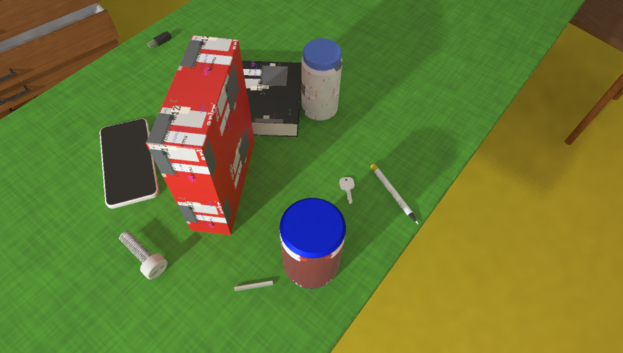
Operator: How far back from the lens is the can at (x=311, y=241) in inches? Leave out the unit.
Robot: 17.7
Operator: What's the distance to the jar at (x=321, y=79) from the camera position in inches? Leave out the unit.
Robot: 23.7
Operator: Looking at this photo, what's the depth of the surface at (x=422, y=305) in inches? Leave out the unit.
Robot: 51.8
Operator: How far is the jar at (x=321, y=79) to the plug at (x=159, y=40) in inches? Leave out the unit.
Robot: 14.0
